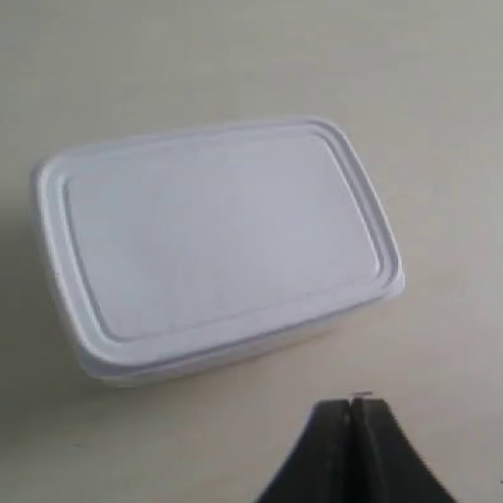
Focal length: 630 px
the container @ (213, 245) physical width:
0.187 m.
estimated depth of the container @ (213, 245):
0.341 m.
